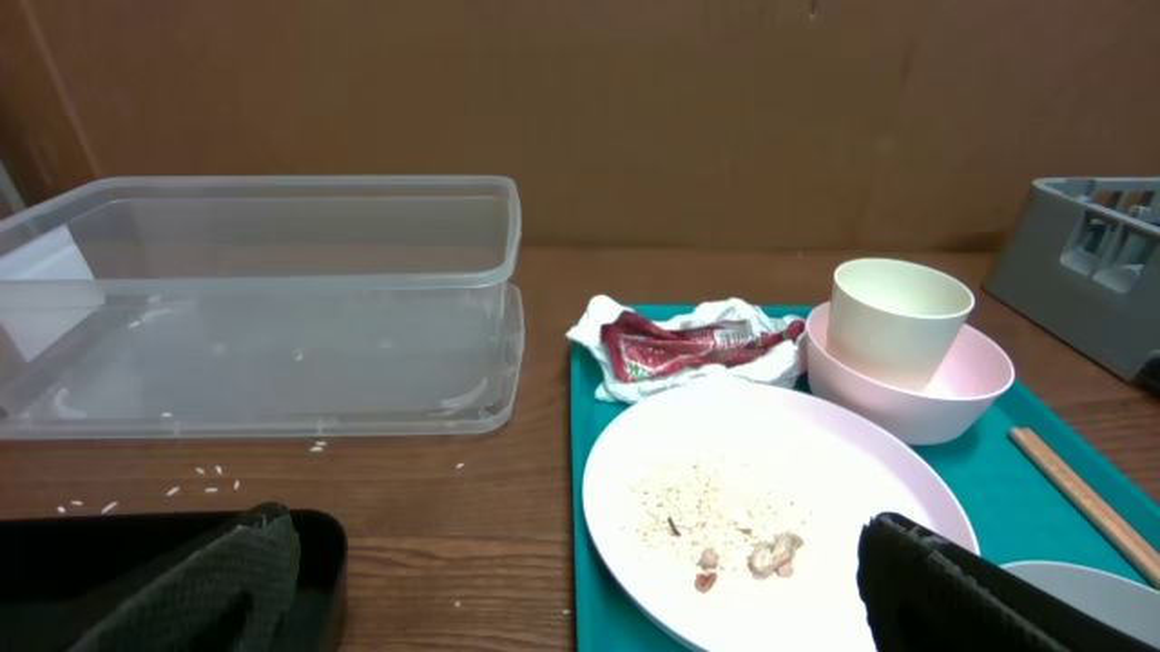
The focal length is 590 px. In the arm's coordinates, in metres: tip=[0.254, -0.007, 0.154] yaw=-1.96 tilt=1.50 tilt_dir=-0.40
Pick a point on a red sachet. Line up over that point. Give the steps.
Red sachet: pixel (655, 352)
Going straight down, the gripper lands: below the image
Gap right in the image ≈ 0.053 m
Gap up in the image ≈ 0.260 m
Image right, in the arm's axes = (cos(yaw), sin(yaw)) = (cos(-1.96), sin(-1.96)) = (-0.379, -0.925)
Image up, in the arm's axes = (-sin(yaw), cos(yaw)) = (0.925, -0.379)
Move = gap right × image right + gap up × image up = 0.053 × (-0.379, -0.925) + 0.260 × (0.925, -0.379) = (0.220, -0.148) m
New position = tip + move = (0.254, -0.007) + (0.220, -0.148) = (0.474, -0.155) m
Length of the move = √(0.220² + (-0.148)²) = 0.265 m
Lined up already (within 0.02 m)? 0.265 ≥ 0.02, so no
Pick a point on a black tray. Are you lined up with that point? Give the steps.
Black tray: pixel (66, 555)
Going straight down, the gripper lands: below the image
Gap right in the image ≈ -0.219 m
Gap up in the image ≈ 0.104 m
Image right, in the arm's axes = (cos(yaw), sin(yaw)) = (cos(-1.96), sin(-1.96)) = (-0.379, -0.925)
Image up, in the arm's axes = (-sin(yaw), cos(yaw)) = (0.925, -0.379)
Move = gap right × image right + gap up × image up = -0.219 × (-0.379, -0.925) + 0.104 × (0.925, -0.379) = (0.179, 0.163) m
New position = tip + move = (0.254, -0.007) + (0.179, 0.163) = (0.433, 0.156) m
Length of the move = √(0.179² + 0.163²) = 0.242 m
Lined up (within 0.02 m)? 0.242 ≥ 0.02, so no
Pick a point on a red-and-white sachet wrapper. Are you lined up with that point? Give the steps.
Red-and-white sachet wrapper: pixel (727, 337)
Going straight down, the gripper lands: below the image
Gap right in the image ≈ 0.104 m
Gap up in the image ≈ 0.277 m
Image right, in the arm's axes = (cos(yaw), sin(yaw)) = (cos(-1.96), sin(-1.96)) = (-0.379, -0.925)
Image up, in the arm's axes = (-sin(yaw), cos(yaw)) = (0.925, -0.379)
Move = gap right × image right + gap up × image up = 0.104 × (-0.379, -0.925) + 0.277 × (0.925, -0.379) = (0.217, -0.201) m
New position = tip + move = (0.254, -0.007) + (0.217, -0.201) = (0.471, -0.208) m
Length of the move = √(0.217² + (-0.201)²) = 0.296 m
Lined up (within 0.02 m)? 0.296 ≥ 0.02, so no
